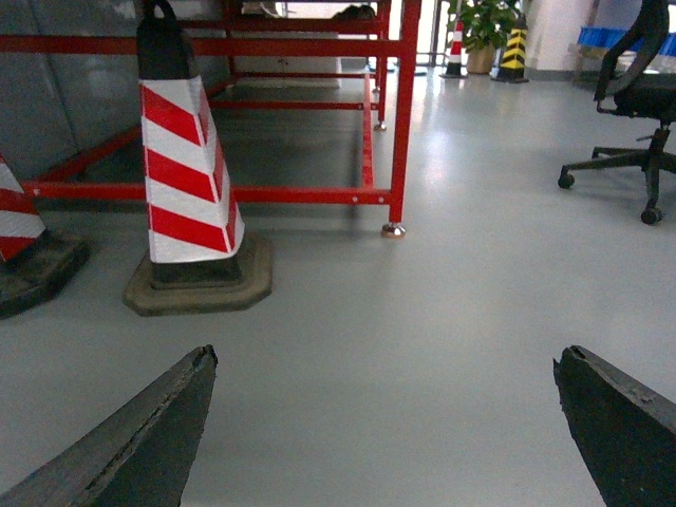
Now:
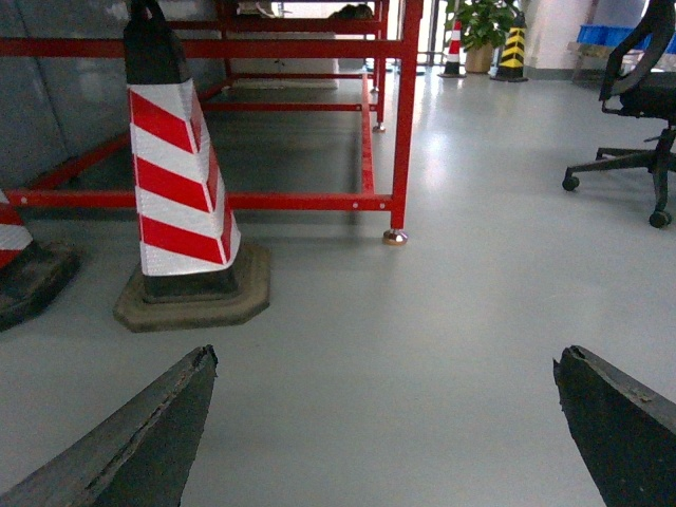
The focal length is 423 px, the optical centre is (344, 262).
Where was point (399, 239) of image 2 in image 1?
[398, 232]
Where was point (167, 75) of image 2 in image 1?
[177, 71]
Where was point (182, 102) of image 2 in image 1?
[191, 97]
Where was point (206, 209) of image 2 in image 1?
[212, 199]
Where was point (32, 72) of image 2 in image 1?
[43, 69]
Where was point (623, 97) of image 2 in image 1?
[617, 97]
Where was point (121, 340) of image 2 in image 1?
[130, 324]
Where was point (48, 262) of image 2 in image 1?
[59, 250]
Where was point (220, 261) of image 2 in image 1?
[225, 249]
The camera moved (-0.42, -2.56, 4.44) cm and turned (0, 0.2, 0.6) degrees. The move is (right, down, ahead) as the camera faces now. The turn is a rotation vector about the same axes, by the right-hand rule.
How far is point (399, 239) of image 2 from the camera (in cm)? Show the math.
In image 1: (398, 232)
Lens distortion: small
With the camera's turn undone = (398, 232) rotated by (0, -0.2, -0.6) degrees = (396, 231)
Shift in y = 231 - 239 = -8 px, too small to triangulate
Estimated depth ≈ 131.8 cm
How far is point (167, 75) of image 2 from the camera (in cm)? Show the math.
In image 1: (177, 71)
Lens distortion: small
With the camera's turn undone = (177, 71) rotated by (0, -0.2, -0.6) degrees = (173, 73)
Shift in x = 173 - 167 = 6 px, too small to triangulate
Estimated depth ≈ 82.0 cm
